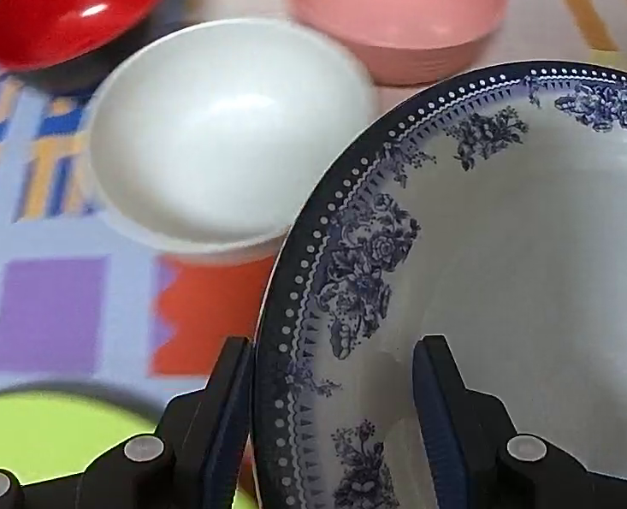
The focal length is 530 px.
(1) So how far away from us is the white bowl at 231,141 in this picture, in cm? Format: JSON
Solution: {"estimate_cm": 26.5}
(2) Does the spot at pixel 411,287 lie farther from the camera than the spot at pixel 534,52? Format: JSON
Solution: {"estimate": false}
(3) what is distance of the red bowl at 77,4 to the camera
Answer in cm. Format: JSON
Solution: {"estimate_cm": 28.2}
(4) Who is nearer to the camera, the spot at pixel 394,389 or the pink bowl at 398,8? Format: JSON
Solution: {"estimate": "spot at pixel 394,389"}
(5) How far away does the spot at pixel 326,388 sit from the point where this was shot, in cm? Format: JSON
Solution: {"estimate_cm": 11.7}
